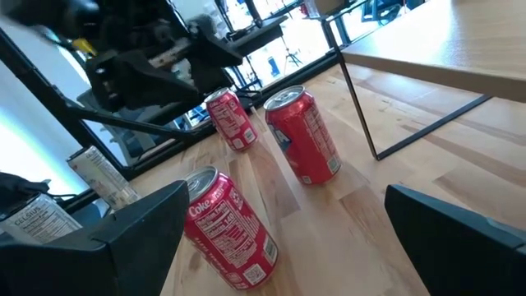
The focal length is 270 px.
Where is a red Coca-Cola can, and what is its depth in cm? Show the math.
Position in the image: (228, 116)
Edge pixels: (215, 91), (246, 148)
Size in the image = √((246 - 215)² + (148 - 91)²) = 65 px
Physical size ≈ 12.7 cm
Distance from the camera = focal length × physical size / size in the image = 270 × 12.7 / 65 = 52.8 cm
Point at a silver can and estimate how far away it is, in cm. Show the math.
Position in the image: (88, 163)
Edge pixels: (93, 189), (114, 168)
Size in the image = √((114 - 93)² + (189 - 168)²) = 30 px
Physical size ≈ 5.8 cm
Distance from the camera = focal length × physical size / size in the image = 270 × 5.8 / 30 = 52.2 cm
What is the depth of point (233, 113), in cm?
51.9
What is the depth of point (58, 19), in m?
0.275
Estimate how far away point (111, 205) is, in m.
0.571
